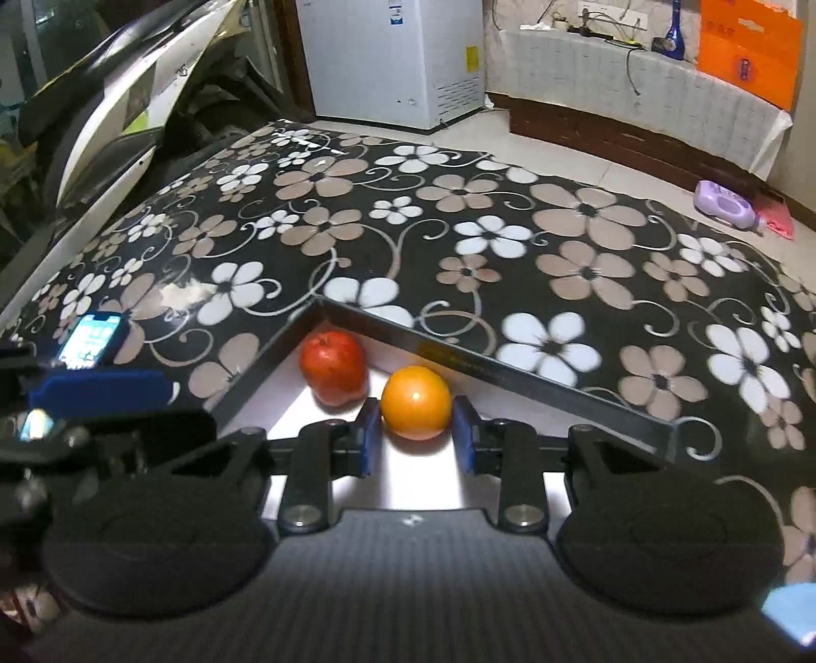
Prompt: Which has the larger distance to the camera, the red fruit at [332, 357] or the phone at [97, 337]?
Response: the phone

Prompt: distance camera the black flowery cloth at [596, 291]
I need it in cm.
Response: 22.9 cm

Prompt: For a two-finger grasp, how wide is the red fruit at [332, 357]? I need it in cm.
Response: 3.0 cm

